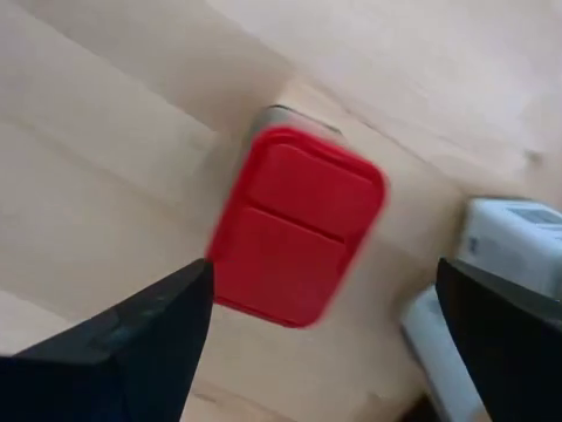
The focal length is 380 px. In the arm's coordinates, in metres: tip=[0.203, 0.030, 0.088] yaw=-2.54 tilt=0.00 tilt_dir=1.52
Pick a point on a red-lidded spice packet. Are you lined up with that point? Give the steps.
Red-lidded spice packet: at (296, 225)
Spot straight below the gripper: (328, 237)
Gap right in the picture ≈ -0.012 m
Gap up in the picture ≈ 0.004 m
Picture right, in the arm's axes = (cos(yaw), sin(yaw)) = (cos(-2.54), sin(-2.54)) = (-0.824, -0.566)
Picture up, in the arm's axes = (-sin(yaw), cos(yaw)) = (0.566, -0.824)
Move = gap right × picture right + gap up × picture up = -0.012 × (-0.824, -0.566) + 0.004 × (0.566, -0.824) = (0.012, 0.003) m
Target = tip + move = (0.203, 0.030) + (0.012, 0.003) = (0.215, 0.033) m
Length of the move = √(0.012² + 0.003²) = 0.012 m
Lined up (within 0.02 m)? 0.012 < 0.02, so yes
